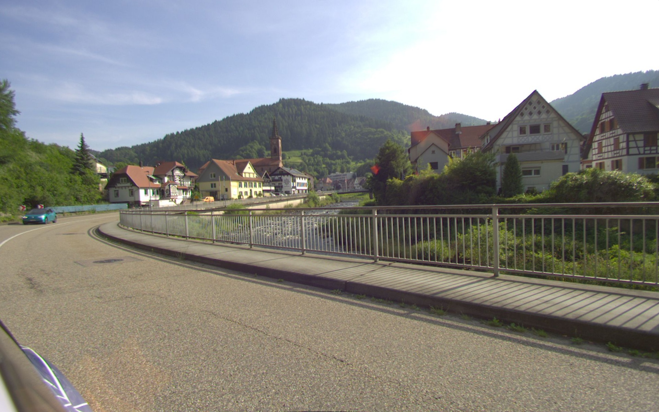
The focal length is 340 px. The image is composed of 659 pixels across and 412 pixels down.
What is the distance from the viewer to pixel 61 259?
11.5 meters

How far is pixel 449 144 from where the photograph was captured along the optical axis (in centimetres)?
7012

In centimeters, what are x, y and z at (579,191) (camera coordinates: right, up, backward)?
(2225, 116, -2987)

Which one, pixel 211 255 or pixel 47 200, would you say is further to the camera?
pixel 47 200

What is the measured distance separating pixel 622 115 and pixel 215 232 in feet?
172

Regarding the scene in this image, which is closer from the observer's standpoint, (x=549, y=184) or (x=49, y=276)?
(x=49, y=276)

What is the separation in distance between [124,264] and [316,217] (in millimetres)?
6288

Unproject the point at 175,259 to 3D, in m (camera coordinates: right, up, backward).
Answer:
(-4.73, -1.69, -10.86)

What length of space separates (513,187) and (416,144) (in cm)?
3692

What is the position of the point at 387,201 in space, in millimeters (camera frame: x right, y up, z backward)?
(9392, 462, -51224)

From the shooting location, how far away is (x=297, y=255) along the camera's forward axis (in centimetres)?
915

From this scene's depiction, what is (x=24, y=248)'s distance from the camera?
15026mm

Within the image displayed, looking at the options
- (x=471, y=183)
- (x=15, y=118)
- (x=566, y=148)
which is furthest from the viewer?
(x=15, y=118)

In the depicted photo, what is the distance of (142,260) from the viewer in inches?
425

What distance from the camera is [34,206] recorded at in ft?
152

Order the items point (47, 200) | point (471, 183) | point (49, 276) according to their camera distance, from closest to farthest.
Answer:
1. point (49, 276)
2. point (471, 183)
3. point (47, 200)

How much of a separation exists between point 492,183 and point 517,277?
736 inches

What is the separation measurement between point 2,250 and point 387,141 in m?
48.4

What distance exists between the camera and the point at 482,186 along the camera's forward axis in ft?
133

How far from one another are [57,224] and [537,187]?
177ft

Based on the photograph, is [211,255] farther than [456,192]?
No

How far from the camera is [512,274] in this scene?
24.4 meters

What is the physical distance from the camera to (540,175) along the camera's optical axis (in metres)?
39.6
